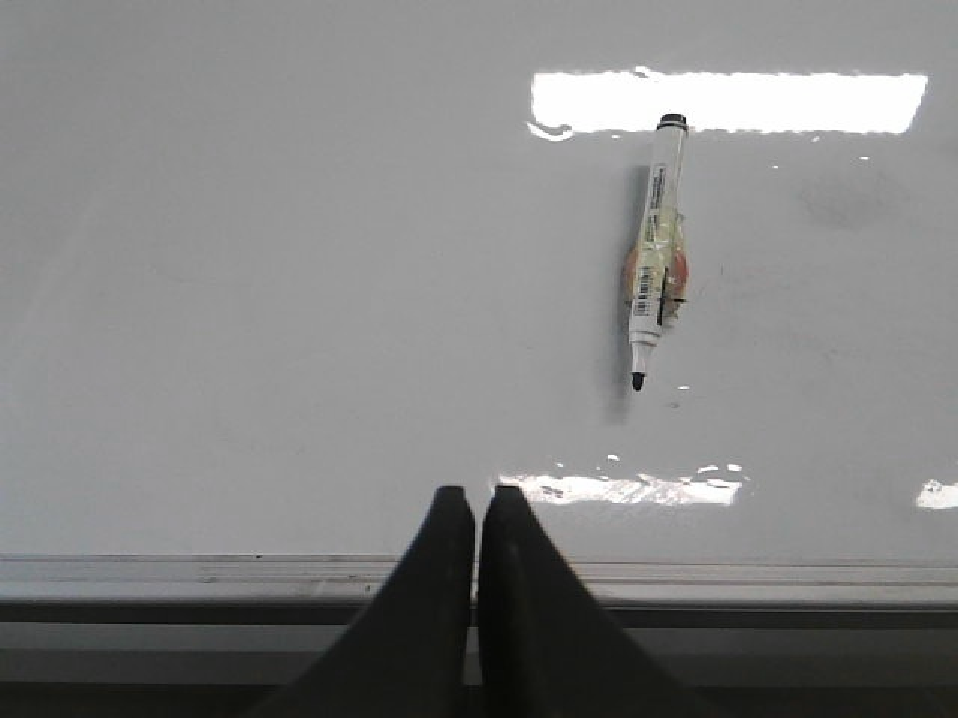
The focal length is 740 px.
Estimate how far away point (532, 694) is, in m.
0.064
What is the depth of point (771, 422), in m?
0.344
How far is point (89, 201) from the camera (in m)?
0.359
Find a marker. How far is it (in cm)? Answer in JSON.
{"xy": [660, 216], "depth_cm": 34.0}
